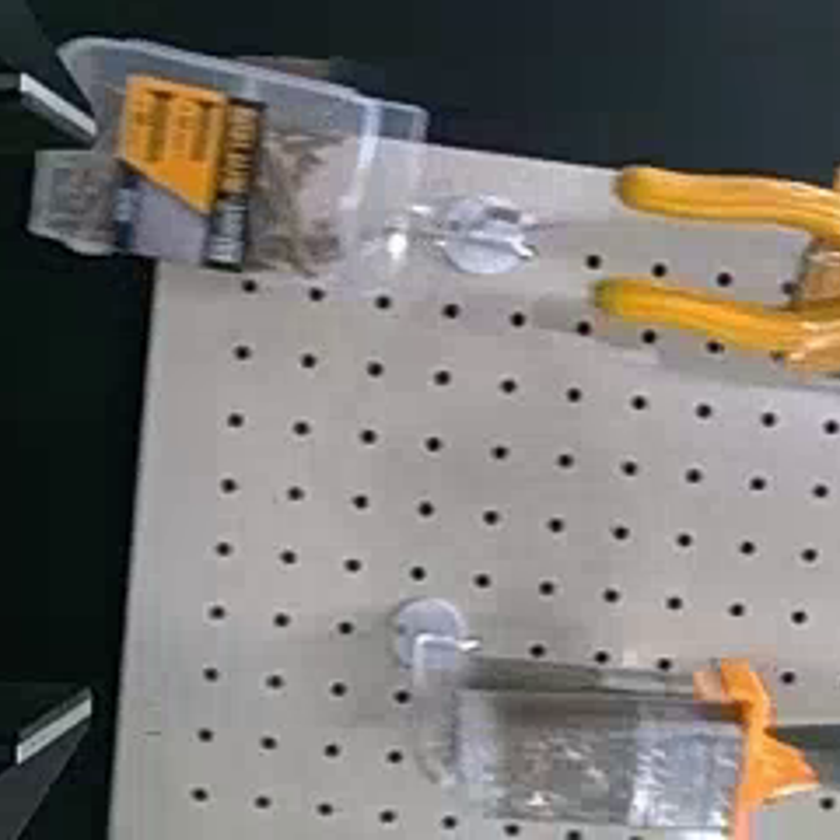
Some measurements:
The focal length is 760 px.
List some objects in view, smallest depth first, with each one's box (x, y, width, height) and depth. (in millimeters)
metal pegboard hook: [410, 196, 129, 80], 331 mm
metal pegboard hook: [388, 598, 92, 70], 344 mm

